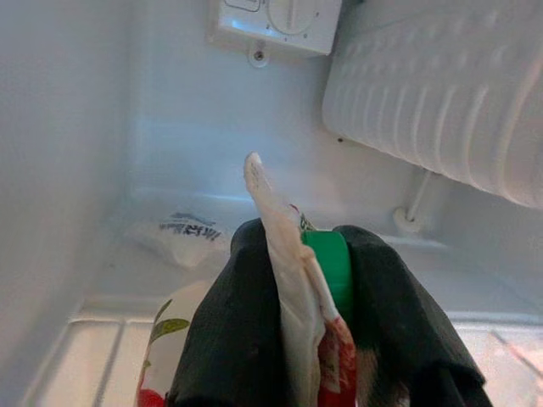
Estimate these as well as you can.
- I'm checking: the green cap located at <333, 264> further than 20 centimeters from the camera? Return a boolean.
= false
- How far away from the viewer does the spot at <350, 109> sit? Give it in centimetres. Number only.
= 22.2
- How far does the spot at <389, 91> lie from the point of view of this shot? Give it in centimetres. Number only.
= 18.1
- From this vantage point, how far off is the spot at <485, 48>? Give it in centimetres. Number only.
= 12.3
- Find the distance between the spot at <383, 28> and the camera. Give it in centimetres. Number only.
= 19.5
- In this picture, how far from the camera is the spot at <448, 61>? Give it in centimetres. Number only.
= 14.1
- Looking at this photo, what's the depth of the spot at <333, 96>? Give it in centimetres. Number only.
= 24.4
